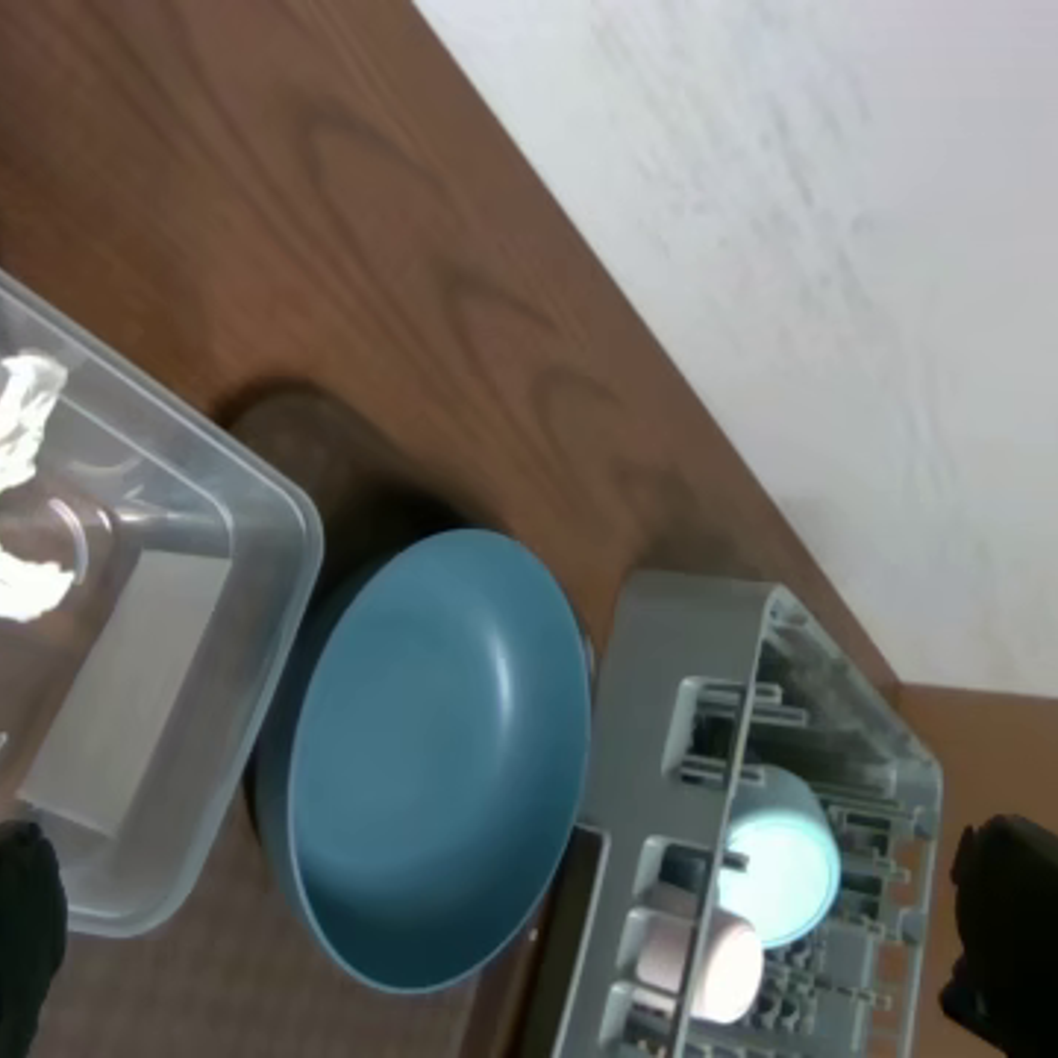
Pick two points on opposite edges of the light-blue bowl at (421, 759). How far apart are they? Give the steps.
Real span ≈ 19.8 cm
Edges: (354, 973), (500, 536)
Span in the image = √((500 - 354)² + (973 - 536)²) = 461 px
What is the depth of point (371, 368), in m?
0.45
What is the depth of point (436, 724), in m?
0.48
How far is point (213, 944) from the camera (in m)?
0.38
